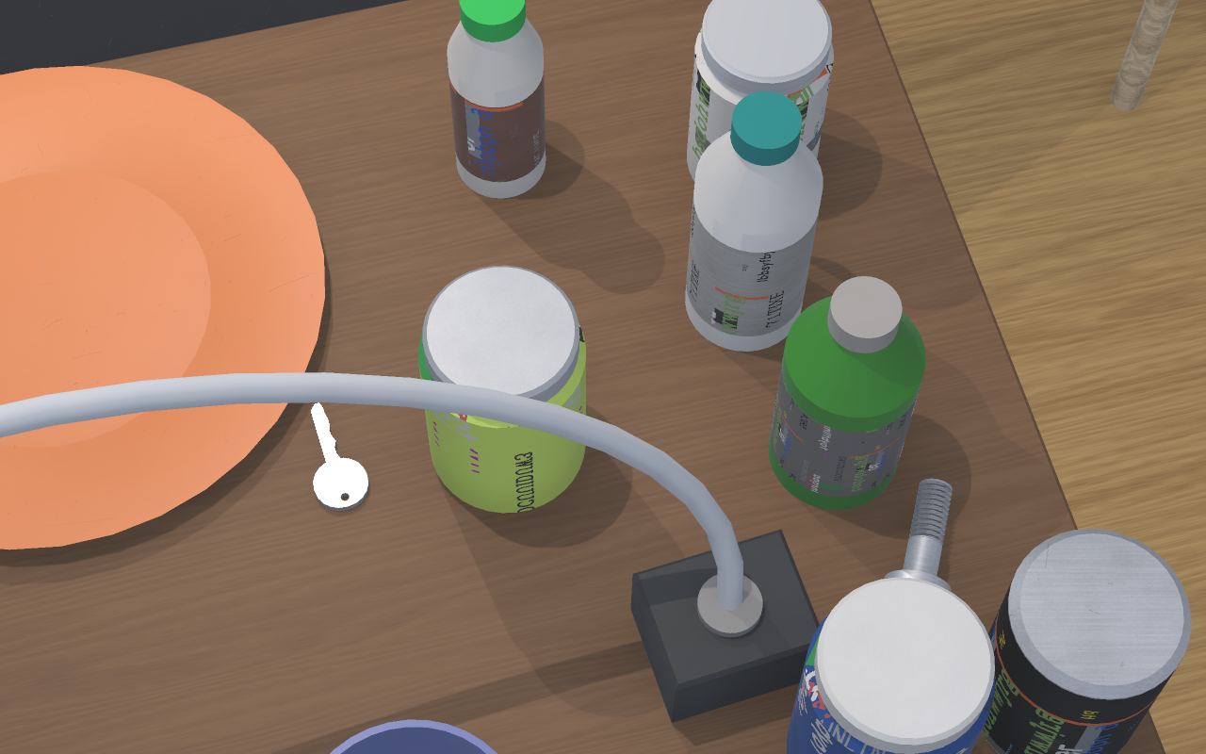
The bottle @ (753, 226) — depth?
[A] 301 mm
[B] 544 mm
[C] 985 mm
C
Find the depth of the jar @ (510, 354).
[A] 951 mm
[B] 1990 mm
A
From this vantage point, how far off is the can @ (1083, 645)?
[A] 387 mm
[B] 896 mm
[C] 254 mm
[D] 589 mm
B
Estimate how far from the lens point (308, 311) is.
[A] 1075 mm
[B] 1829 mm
A
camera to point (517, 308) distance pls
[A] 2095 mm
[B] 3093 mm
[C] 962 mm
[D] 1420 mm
C
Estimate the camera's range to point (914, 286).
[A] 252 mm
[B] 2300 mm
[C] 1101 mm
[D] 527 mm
C
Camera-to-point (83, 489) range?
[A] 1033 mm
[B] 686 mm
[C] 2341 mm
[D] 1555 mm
A
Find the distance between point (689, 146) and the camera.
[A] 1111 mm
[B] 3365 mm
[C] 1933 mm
A
